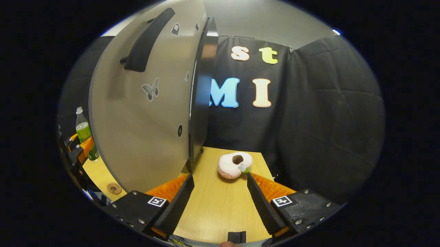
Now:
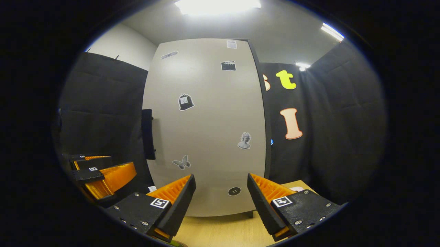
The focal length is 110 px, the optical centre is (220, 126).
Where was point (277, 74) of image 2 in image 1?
[260, 49]
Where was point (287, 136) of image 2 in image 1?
[254, 103]
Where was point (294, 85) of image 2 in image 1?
[275, 61]
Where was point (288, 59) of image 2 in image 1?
[279, 39]
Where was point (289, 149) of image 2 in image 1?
[254, 116]
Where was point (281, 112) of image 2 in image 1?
[253, 81]
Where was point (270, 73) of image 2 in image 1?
[253, 48]
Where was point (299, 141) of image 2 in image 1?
[267, 111]
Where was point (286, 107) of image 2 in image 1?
[260, 77]
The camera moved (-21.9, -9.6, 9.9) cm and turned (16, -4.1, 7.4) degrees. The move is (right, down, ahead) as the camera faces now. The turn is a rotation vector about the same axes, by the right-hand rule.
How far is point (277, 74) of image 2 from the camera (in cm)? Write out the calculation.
Same point in image 1: (260, 49)
Lens distortion: too large to triangulate
Depth ≈ 95.8 cm
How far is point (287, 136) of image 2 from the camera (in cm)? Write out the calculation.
Same point in image 1: (254, 103)
Lens distortion: too large to triangulate
Depth ≈ 76.0 cm
